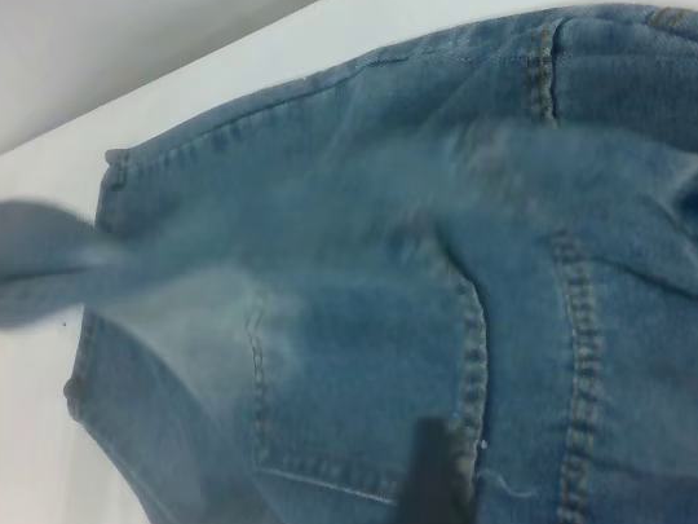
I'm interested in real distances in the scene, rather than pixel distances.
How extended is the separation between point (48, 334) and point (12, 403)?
0.296 feet

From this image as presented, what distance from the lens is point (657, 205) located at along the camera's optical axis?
25.7 centimetres

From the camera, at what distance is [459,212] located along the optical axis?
1.049 ft

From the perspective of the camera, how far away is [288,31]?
460 millimetres

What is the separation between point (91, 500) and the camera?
54.0 centimetres

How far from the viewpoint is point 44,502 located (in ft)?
1.967

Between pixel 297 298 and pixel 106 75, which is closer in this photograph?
pixel 297 298

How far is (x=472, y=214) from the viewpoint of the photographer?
31.5cm

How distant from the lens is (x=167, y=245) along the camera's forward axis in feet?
1.647

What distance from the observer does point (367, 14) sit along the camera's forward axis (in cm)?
40.7

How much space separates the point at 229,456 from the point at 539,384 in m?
0.193

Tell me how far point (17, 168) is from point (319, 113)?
0.475m

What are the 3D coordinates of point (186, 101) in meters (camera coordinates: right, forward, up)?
(-0.111, 0.543, 0.110)

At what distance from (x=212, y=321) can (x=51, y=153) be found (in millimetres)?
361

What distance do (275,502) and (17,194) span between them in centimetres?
52.6

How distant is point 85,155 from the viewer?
664 millimetres

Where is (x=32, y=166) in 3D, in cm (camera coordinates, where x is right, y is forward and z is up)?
(-30.0, 75.8, 9.1)

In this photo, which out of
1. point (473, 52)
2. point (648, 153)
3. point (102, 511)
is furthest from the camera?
point (102, 511)

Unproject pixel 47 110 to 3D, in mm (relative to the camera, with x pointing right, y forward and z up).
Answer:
(-269, 710, 135)

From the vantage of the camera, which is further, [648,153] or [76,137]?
[76,137]

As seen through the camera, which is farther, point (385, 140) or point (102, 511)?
point (102, 511)

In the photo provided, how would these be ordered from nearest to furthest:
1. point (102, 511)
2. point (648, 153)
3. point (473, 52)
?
1. point (648, 153)
2. point (473, 52)
3. point (102, 511)

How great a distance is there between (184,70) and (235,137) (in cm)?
10.8
